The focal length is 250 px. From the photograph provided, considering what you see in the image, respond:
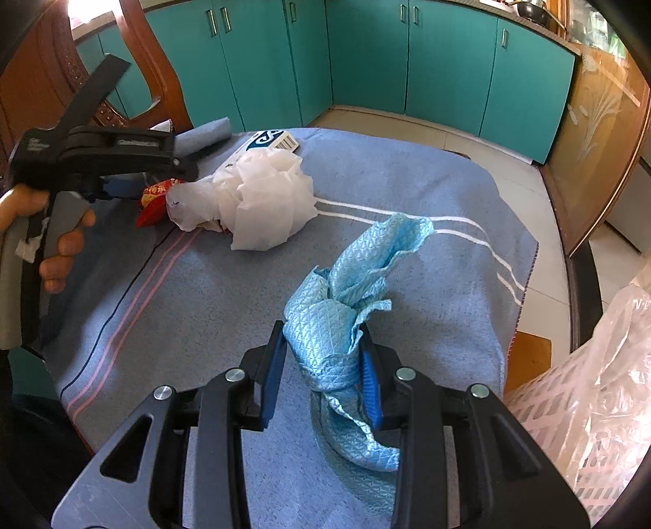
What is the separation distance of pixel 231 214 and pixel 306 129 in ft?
0.59

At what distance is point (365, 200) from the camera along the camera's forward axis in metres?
0.19

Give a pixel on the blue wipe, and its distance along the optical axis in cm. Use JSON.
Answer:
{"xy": [346, 309], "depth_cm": 10.5}

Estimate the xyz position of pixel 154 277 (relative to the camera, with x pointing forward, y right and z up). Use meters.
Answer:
(0.174, -0.140, -0.011)

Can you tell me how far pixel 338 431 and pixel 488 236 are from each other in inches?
6.47

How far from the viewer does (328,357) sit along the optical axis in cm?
9.0

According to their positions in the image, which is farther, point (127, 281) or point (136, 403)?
point (127, 281)

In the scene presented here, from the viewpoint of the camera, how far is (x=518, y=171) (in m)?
0.91

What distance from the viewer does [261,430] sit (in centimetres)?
6.5

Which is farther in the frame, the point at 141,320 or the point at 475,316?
the point at 141,320

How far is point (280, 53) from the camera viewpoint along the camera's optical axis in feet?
2.37

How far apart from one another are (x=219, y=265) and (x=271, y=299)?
5.3 centimetres

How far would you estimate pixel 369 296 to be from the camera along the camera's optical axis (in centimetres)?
11.4

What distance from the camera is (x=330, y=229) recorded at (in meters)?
0.18

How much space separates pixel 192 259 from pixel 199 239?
20 millimetres

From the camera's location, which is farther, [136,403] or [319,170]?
[319,170]

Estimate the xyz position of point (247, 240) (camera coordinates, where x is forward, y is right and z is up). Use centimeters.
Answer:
(15.6, -4.9, 1.5)

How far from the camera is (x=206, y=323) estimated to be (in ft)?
0.48
